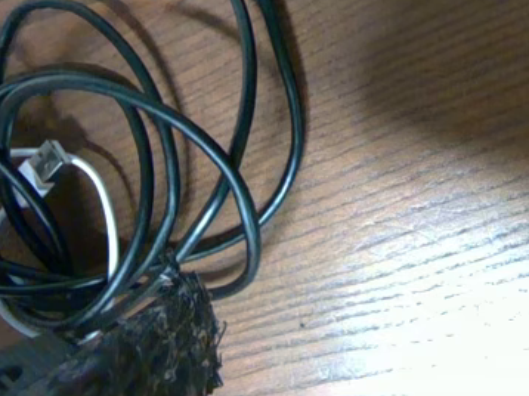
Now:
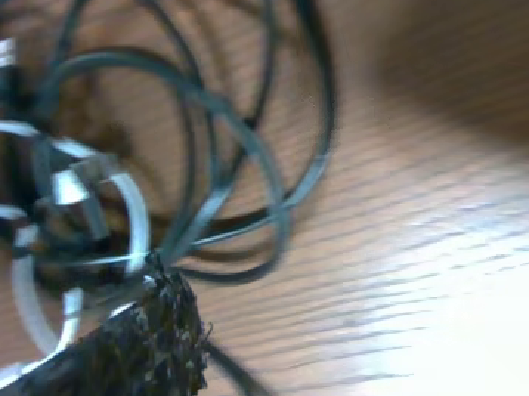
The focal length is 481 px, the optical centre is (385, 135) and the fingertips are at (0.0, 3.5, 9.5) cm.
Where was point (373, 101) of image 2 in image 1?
[342, 116]
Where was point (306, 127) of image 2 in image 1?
[279, 151]
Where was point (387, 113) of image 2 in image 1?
[358, 125]
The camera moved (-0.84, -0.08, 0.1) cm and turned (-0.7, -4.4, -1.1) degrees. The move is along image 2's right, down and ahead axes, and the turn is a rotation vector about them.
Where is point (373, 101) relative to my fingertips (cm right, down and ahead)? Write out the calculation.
Match in image 1: (342, 116)
Lens distortion: small
Corrected for the turn = (342, 116) rotated by (0.7, 4.4, 1.1) degrees = (379, 110)
Disparity in y = 110 - 101 = 9 px, too small to triangulate
Estimated depth ≈ 16.6 cm
Right of the camera = (x - centre x) × depth / focal length = (373 - 385) × 16.6 / 481 = -0.4 cm
Down from the camera = (y - centre y) × depth / focal length = (101 - 135) × 16.6 / 481 = -1.2 cm
From the fingertips = (right, down, depth) - fingertips = (-0.4, -1.2, 16.6) - (0.0, 3.5, 9.5) = (-0.4, -4.7, 7.1) cm
Would closing now pinch that exact spot? no
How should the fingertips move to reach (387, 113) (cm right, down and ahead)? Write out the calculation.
Match in image 1: (358, 125)
Lens distortion: small
Corrected for the turn = (358, 125) rotated by (0.7, 4.4, 1.1) degrees = (395, 119)
Disparity in x = 395 - 387 = 8 px, too small to triangulate
Estimated depth ≈ 16.5 cm
Right of the camera = (x - centre x) × depth / focal length = (387 - 385) × 16.5 / 481 = 0.1 cm
Down from the camera = (y - centre y) × depth / focal length = (113 - 135) × 16.5 / 481 = -0.8 cm
From the fingertips = (right, down, depth) - fingertips = (0.1, -0.8, 16.5) - (0.0, 3.5, 9.5) = (0.1, -4.3, 7.0) cm
Would closing now pinch that exact spot? no
